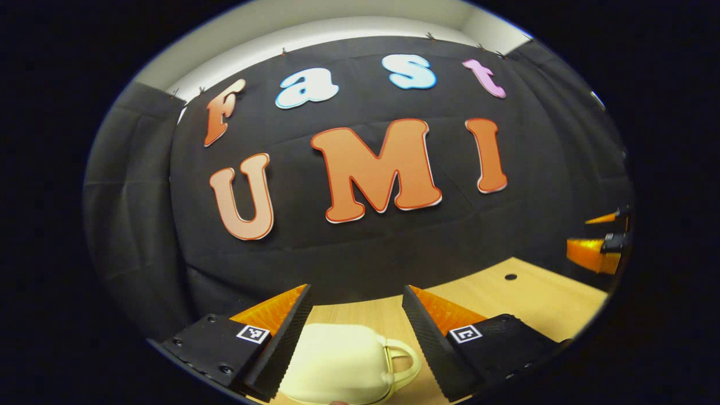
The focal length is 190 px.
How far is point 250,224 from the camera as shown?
573 mm

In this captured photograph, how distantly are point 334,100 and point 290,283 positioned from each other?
781 millimetres

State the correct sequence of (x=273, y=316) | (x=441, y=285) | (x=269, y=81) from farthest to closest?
(x=441, y=285) → (x=269, y=81) → (x=273, y=316)

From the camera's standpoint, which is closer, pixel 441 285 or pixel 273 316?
pixel 273 316

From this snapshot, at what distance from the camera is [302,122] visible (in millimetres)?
535

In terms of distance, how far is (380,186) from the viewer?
57.0cm

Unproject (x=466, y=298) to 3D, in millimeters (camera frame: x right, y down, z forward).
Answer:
(445, 446, 577)

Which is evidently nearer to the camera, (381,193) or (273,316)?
(273,316)

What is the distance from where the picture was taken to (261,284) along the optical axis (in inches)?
23.67

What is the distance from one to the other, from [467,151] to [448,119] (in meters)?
0.143

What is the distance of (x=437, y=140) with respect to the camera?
542 millimetres

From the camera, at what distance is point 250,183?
21.65 inches

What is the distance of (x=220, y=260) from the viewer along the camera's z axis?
0.573 m

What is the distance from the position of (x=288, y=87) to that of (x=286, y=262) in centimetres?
73.2

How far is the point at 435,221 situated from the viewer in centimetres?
61.4

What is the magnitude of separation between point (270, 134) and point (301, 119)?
118 millimetres

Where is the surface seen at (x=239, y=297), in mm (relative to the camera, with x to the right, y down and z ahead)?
(-523, 466, 577)
